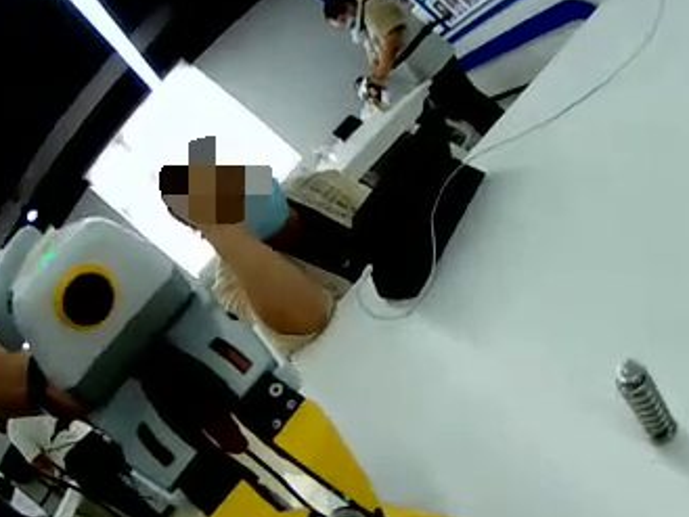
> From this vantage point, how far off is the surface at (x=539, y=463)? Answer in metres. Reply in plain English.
The scene depth at the surface at (x=539, y=463) is 0.22 metres.
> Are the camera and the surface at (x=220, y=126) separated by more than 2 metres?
Yep.
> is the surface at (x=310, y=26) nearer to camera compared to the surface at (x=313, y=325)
Nope.
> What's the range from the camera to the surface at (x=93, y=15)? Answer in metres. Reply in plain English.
The distance from the camera to the surface at (x=93, y=15) is 2.05 metres.
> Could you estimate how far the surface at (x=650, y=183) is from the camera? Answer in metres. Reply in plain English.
Looking through the camera, the surface at (x=650, y=183) is about 0.30 metres away.
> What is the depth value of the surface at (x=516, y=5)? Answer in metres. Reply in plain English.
The surface at (x=516, y=5) has a depth from the camera of 2.50 metres.
